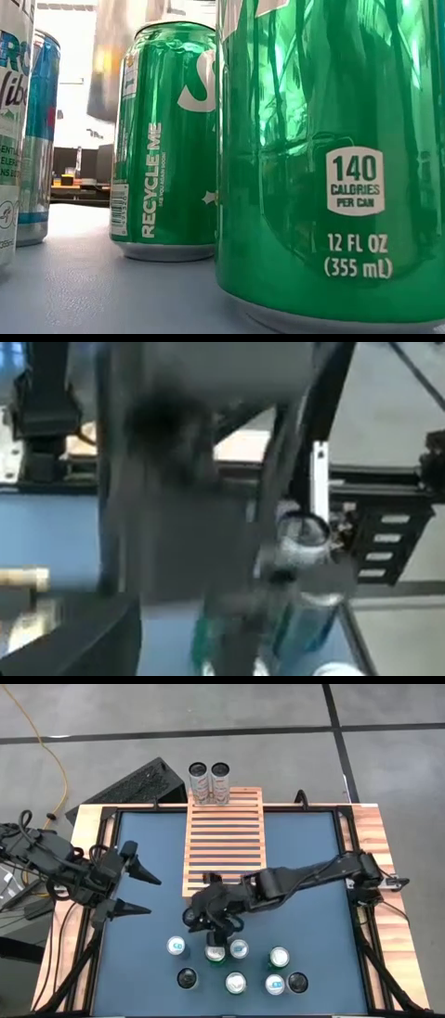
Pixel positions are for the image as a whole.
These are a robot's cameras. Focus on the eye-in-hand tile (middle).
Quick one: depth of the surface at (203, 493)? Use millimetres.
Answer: Somewhere near 225 millimetres.
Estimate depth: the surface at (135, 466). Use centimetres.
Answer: The surface at (135, 466) sits about 21.9 centimetres away.
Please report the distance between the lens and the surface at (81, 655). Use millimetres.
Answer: 79 millimetres or so.
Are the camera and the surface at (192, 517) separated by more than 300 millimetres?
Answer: Nope
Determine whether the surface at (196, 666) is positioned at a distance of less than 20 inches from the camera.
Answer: Nope
